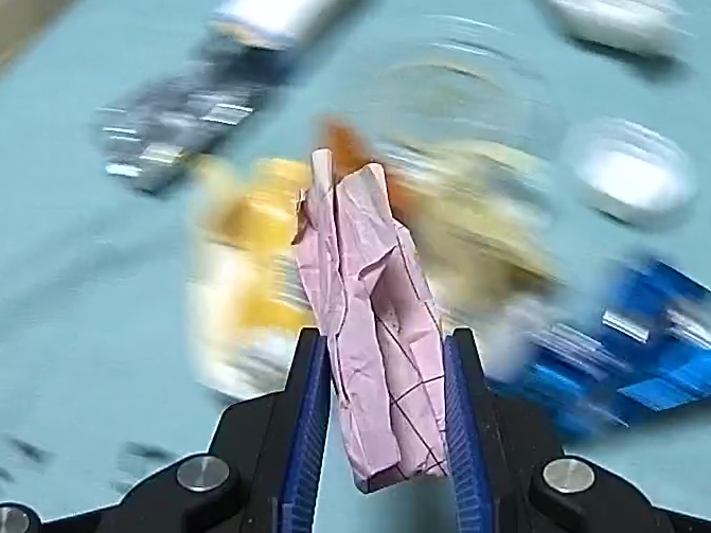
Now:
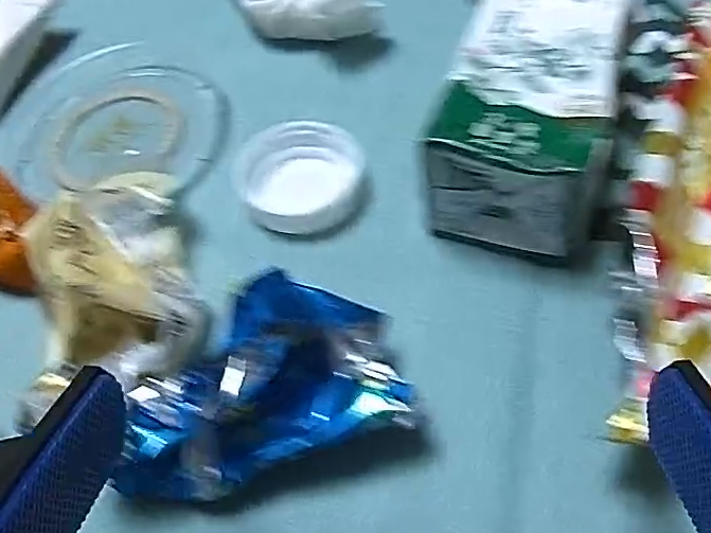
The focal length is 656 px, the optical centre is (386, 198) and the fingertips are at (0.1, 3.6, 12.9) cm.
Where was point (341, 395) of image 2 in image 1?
[703, 361]
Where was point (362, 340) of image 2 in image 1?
[706, 318]
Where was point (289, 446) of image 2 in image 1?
[674, 397]
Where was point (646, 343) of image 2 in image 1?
out of view
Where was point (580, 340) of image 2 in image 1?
out of view
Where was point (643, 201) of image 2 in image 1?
out of view
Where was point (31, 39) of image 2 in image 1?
out of view
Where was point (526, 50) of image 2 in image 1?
out of view
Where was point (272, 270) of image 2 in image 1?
[644, 251]
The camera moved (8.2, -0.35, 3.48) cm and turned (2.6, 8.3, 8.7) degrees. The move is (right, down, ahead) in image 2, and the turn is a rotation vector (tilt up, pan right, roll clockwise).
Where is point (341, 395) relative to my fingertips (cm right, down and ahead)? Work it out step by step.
Same point in image 1: (703, 361)
Lens distortion: too large to triangulate
Depth by eye: about 14.7 cm
Right of the camera: about -1.0 cm
Down from the camera: about 4.6 cm
From the fingertips = (right, down, depth) - fingertips = (-1.0, 4.6, 14.7) - (0.1, 3.6, 12.9) = (-1.1, 1.0, 1.8) cm
Between the fingers? maybe
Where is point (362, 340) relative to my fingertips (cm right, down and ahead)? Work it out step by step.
Same point in image 1: (706, 318)
Lens distortion: too large to triangulate
Depth by eye: about 16.1 cm
Right of the camera = (x - centre x) * depth / focal length = (362 - 386) * 16.1 / 656 = -0.6 cm
Down from the camera = (y - centre y) * depth / focal length = (340 - 198) * 16.1 / 656 = 3.5 cm
From the fingertips = (right, down, depth) - fingertips = (-0.6, 3.5, 16.1) - (0.1, 3.6, 12.9) = (-0.7, -0.1, 3.2) cm
Between the fingers? no
